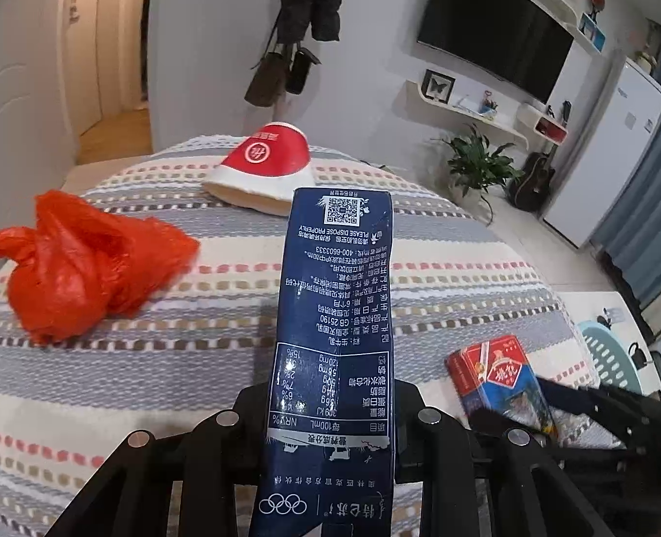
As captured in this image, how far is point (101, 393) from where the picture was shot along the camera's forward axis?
0.399 feet

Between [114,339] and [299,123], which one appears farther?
[299,123]

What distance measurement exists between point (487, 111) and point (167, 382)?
6.638 ft

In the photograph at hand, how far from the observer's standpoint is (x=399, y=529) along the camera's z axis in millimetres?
110

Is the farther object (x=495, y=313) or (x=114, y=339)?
(x=495, y=313)

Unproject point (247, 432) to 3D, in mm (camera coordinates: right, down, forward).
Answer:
(-25, 48, 76)

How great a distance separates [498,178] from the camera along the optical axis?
1507 millimetres

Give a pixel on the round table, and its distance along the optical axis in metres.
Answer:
[428,287], 0.230 metres

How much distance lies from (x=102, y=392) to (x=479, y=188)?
191.1 centimetres

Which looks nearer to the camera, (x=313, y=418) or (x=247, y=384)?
(x=313, y=418)

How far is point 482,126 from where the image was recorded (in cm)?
159.6

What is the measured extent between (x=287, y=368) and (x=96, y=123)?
10.474ft

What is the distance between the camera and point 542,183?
1893 mm

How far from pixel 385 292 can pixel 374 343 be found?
0.018 metres

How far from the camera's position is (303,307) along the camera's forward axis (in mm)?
94

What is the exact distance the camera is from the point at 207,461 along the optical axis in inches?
2.29

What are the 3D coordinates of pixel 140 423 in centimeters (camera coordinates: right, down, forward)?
(-10.2, 8.1, 12.0)

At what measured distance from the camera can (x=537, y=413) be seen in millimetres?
140
